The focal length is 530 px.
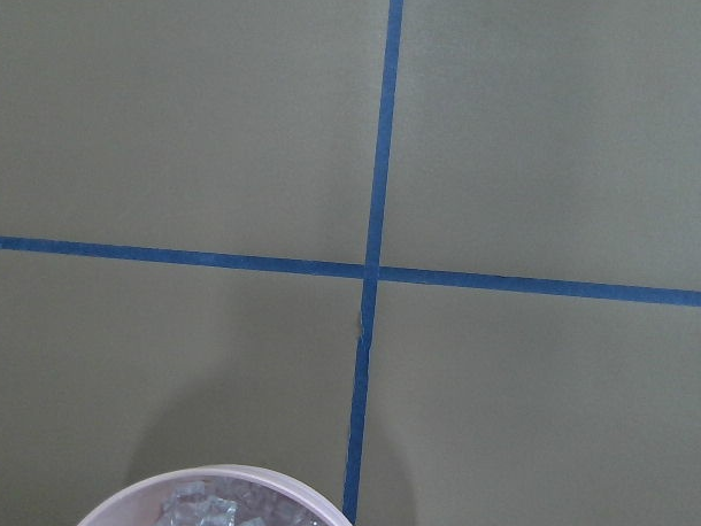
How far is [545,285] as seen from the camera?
36.2 centimetres

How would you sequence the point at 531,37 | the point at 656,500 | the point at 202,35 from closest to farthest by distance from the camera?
the point at 656,500 < the point at 531,37 < the point at 202,35

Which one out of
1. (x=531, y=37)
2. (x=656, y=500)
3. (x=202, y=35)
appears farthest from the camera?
(x=202, y=35)

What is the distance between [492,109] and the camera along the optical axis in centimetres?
37.7

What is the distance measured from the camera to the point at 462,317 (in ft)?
1.201

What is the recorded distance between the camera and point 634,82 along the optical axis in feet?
1.202

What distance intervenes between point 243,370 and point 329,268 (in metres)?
0.096

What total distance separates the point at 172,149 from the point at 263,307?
140 mm

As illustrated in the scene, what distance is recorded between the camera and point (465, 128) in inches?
14.87

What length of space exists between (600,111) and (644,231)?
8.8 cm

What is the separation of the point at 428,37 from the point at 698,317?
26.8 cm

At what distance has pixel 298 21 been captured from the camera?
40.1 centimetres

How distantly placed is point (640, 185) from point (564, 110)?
72 millimetres

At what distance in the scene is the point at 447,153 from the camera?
0.378 m

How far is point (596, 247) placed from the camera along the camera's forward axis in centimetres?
36.0

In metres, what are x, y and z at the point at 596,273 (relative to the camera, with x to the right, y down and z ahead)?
(0.166, 0.007, 0.358)

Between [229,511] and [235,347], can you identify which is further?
[235,347]

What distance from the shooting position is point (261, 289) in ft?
1.263

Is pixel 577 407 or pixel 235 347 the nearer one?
pixel 577 407

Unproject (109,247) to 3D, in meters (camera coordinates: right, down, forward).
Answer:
(-0.182, -0.012, 0.403)

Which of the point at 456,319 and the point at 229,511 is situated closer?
the point at 229,511

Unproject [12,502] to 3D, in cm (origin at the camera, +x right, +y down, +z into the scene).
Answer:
(-25.0, 17.7, 39.3)

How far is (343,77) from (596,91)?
0.591 feet
